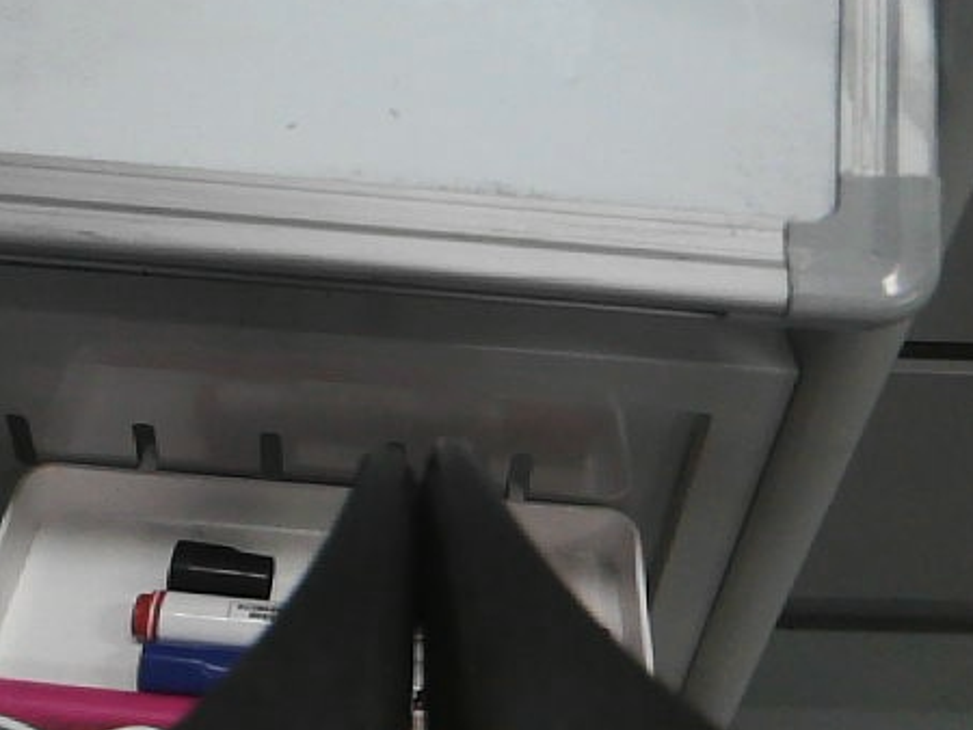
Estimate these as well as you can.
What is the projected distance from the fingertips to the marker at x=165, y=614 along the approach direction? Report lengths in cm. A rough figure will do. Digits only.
16

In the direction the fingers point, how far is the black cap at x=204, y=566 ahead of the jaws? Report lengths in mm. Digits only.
180

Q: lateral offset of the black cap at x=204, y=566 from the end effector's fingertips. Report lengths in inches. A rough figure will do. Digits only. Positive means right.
-3

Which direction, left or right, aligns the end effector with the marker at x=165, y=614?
left

